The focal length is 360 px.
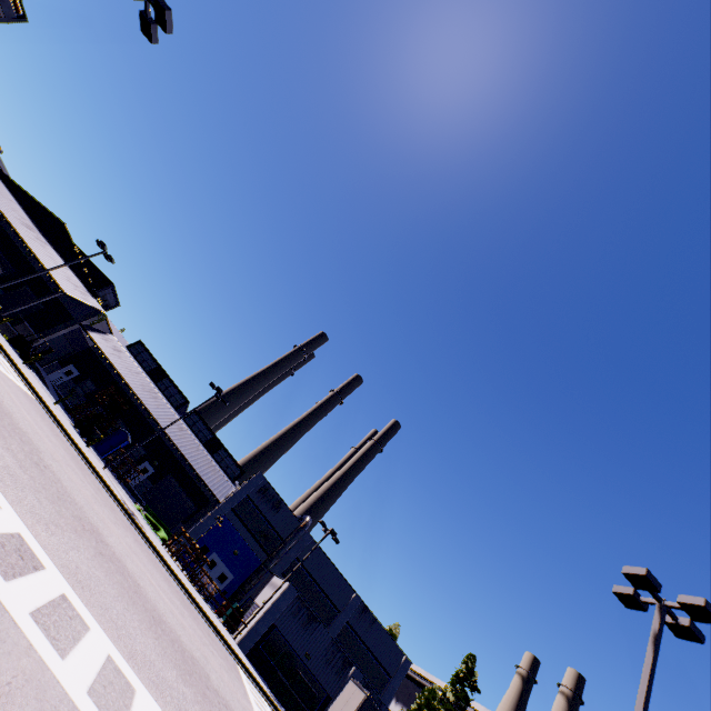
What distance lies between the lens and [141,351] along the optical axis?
47.6 metres

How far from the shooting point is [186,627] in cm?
1486

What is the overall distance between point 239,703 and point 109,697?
38.4ft

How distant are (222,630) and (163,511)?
20.4 m

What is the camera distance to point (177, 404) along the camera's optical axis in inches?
1843

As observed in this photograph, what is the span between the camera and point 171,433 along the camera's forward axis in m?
37.8

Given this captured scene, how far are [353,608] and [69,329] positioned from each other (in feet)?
135

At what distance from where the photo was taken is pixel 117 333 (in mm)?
49625

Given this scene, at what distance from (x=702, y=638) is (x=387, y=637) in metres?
34.5

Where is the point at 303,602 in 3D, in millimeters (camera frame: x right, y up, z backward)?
(-4048, -19371, -27859)

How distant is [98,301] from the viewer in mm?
39219

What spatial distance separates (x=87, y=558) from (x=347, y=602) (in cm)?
3407

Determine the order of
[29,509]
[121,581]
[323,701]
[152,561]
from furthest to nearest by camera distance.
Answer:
1. [323,701]
2. [152,561]
3. [121,581]
4. [29,509]

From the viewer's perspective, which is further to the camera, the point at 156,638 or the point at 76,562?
the point at 156,638

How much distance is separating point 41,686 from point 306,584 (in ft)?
120

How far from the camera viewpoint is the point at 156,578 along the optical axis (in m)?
16.5

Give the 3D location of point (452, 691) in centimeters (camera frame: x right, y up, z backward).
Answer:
(884, -3055, -3231)

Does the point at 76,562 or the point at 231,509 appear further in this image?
the point at 231,509

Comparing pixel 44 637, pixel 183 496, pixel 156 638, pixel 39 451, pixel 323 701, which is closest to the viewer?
pixel 44 637

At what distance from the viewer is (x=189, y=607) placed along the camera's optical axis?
19594mm

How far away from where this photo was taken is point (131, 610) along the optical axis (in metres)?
9.66

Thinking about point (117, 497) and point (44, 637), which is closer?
point (44, 637)

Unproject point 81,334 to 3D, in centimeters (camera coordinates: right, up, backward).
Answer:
(-3052, 229, -3962)
